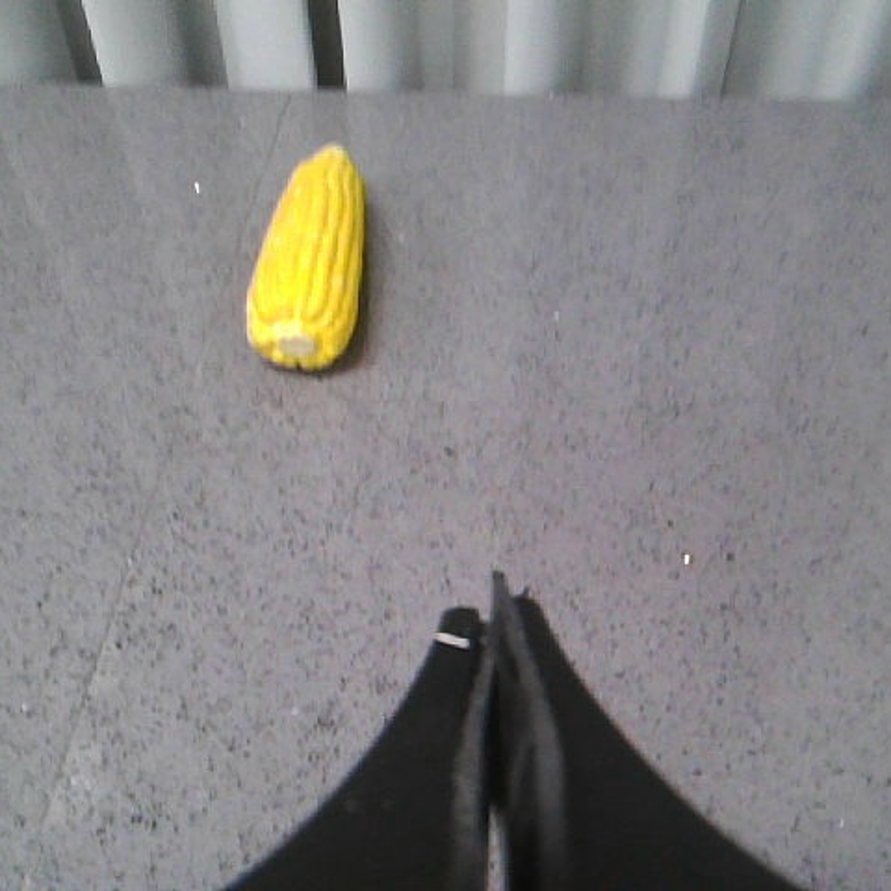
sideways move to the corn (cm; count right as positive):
-8.6
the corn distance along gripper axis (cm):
31.3
